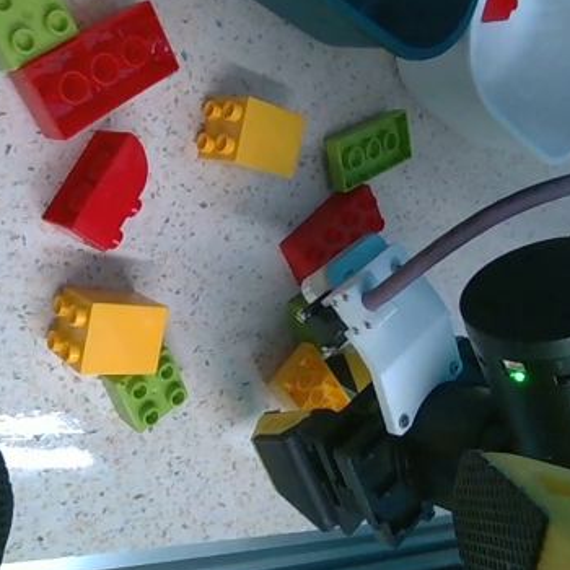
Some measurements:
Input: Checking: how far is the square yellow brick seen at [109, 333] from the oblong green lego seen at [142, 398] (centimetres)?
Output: 4.4 cm.
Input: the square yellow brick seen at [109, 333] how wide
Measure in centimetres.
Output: 4.9 cm.
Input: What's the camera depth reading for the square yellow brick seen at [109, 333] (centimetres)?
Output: 27.1 cm.
